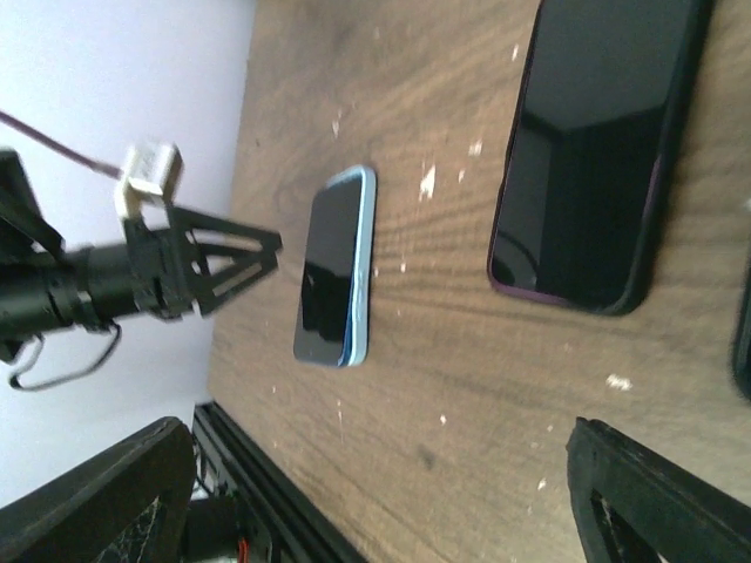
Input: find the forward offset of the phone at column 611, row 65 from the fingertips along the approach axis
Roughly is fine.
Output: 5 in.
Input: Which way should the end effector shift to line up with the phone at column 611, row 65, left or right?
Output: Right.
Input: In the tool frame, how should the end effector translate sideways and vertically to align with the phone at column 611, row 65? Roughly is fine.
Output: 4 in to the right, 3 in up.
